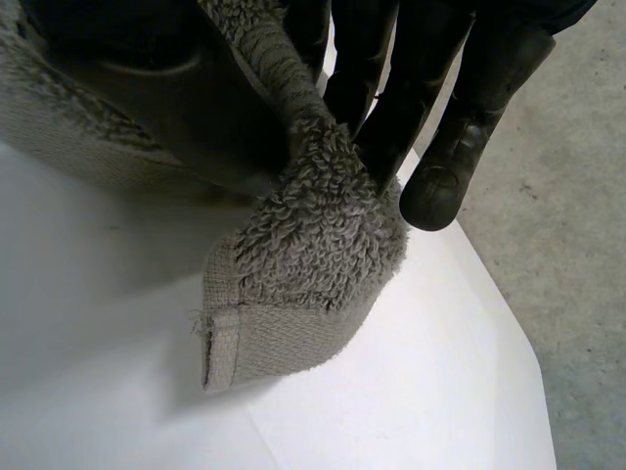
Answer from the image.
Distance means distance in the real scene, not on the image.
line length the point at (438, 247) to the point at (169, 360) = 357 mm.
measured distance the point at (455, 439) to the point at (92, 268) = 222 mm.
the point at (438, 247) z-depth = 419 mm.
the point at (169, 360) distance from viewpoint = 113 mm.
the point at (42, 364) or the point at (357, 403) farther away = The point at (357, 403).
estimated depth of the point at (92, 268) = 108 mm.
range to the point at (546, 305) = 578 mm.
